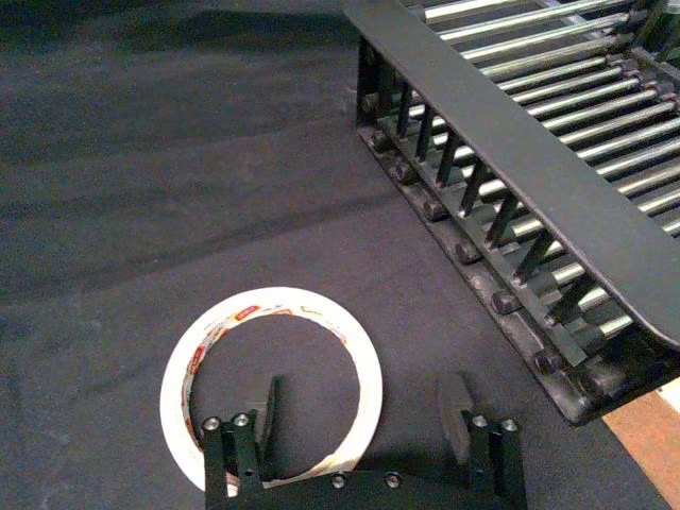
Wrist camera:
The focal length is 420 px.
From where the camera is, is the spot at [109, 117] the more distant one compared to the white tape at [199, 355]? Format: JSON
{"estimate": true}
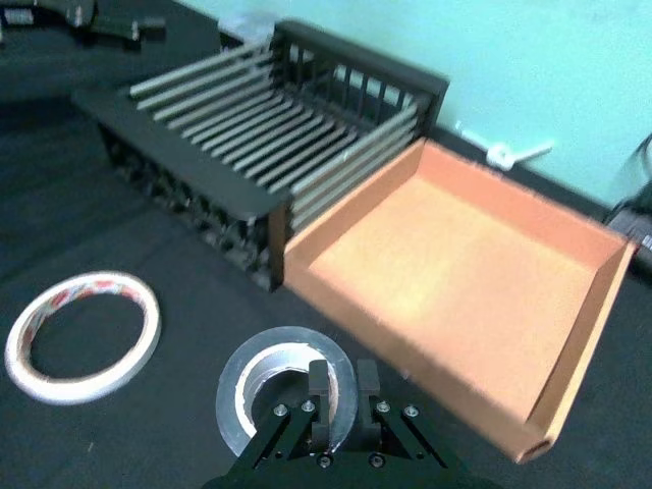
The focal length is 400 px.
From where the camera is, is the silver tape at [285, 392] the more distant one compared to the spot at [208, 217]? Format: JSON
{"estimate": false}
